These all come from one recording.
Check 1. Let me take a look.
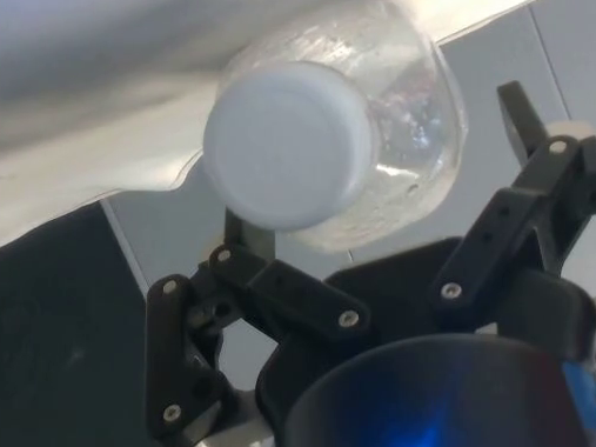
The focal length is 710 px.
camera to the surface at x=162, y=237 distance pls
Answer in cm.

124.2 centimetres

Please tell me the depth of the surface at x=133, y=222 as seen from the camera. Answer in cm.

124.4 centimetres

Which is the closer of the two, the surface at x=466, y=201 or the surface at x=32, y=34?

the surface at x=32, y=34

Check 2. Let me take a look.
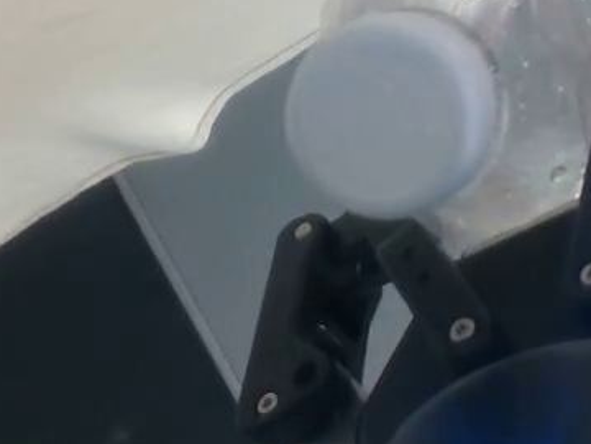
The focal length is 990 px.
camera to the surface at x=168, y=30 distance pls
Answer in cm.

43.5 centimetres

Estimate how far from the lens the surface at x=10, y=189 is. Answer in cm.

58.0 centimetres

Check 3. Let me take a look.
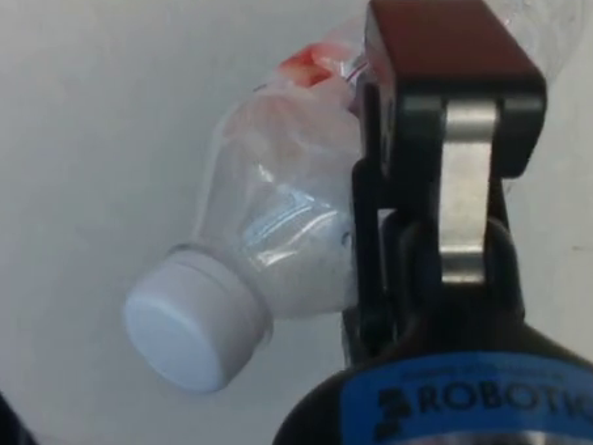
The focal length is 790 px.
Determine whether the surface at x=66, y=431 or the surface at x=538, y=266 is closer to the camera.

the surface at x=538, y=266

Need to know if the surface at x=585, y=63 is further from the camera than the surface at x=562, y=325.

no

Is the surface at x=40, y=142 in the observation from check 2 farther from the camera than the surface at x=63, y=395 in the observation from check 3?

no

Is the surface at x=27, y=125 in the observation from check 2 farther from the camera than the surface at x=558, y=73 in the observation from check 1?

no

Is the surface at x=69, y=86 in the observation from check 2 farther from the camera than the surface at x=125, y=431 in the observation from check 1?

no

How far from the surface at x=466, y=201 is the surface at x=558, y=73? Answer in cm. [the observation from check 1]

21.8 centimetres

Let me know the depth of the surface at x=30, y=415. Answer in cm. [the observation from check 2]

104.8 centimetres

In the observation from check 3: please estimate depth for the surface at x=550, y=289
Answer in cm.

52.5 centimetres

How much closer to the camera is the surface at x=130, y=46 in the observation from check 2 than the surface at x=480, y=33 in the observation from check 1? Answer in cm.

61.2 centimetres

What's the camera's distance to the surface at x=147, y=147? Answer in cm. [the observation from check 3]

49.5 centimetres

